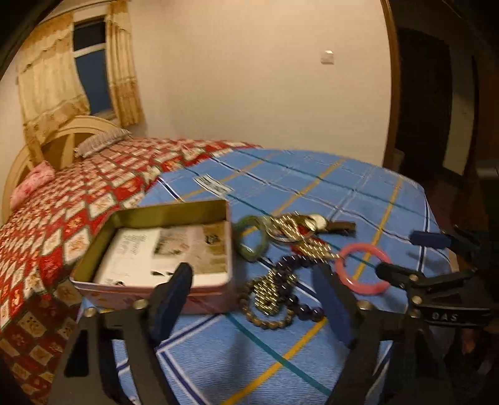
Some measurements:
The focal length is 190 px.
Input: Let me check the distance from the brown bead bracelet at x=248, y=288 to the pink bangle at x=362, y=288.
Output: 5 inches
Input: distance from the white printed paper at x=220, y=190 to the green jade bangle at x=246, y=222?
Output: 5 inches
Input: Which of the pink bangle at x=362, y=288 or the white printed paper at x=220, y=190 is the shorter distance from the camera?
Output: The pink bangle
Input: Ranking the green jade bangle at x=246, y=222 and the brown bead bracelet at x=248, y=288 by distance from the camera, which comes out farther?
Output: The green jade bangle
